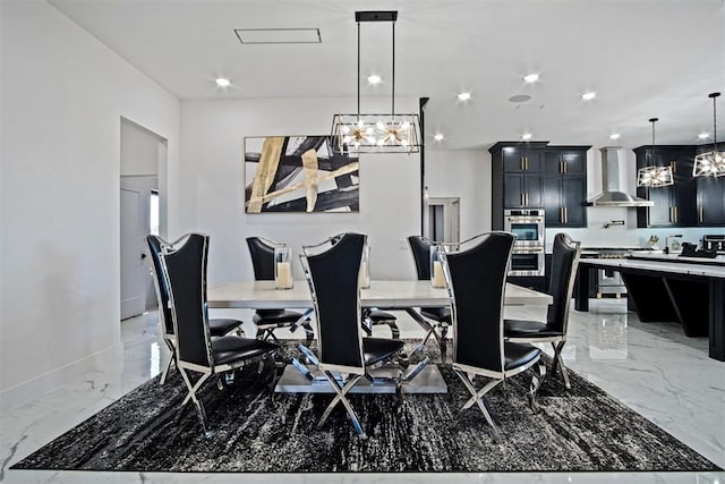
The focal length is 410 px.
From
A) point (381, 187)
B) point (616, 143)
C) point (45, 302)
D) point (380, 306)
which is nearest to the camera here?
point (380, 306)

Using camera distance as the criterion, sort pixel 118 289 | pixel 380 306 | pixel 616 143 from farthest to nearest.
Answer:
1. pixel 616 143
2. pixel 118 289
3. pixel 380 306

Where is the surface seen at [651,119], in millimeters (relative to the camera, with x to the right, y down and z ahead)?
(4207, -1778, 5984)

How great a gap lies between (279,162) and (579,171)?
5.75 m

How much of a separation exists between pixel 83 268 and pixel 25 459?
1764 mm

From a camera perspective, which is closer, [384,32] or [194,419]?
[194,419]

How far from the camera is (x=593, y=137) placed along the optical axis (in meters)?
7.13

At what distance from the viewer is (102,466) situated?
1.89 meters

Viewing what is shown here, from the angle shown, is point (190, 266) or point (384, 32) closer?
point (190, 266)

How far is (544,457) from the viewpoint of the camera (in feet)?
6.39

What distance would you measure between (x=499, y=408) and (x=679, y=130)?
21.4 ft

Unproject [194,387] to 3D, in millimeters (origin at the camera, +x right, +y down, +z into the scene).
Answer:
(-952, 821, 2330)

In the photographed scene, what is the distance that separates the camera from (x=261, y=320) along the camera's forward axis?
3314 mm

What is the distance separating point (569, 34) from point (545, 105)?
2.00 metres

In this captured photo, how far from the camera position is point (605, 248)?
7777 millimetres

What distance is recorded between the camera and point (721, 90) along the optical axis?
4785 mm

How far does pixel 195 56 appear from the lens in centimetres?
392

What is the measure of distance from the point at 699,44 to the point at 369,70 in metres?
3.00

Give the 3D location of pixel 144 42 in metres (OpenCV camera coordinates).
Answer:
(-1.93, -1.76, 3.64)

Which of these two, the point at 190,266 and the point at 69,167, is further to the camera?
the point at 69,167

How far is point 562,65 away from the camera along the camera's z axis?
4125mm

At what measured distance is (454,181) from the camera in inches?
326

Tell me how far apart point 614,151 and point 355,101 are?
5.57 metres
